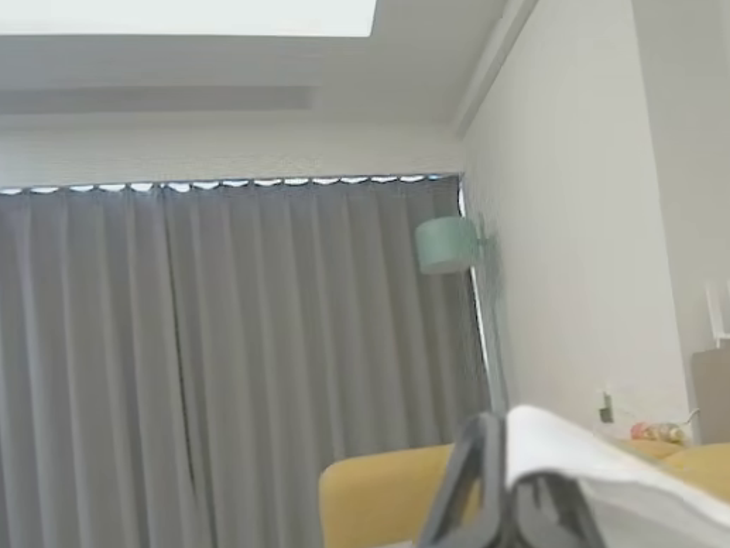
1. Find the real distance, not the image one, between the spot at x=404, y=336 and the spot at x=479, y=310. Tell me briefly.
Close to 0.42 m.
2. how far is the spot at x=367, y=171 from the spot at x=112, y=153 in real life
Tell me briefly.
I get 1.23 m.
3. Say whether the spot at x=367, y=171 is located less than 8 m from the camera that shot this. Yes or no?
yes
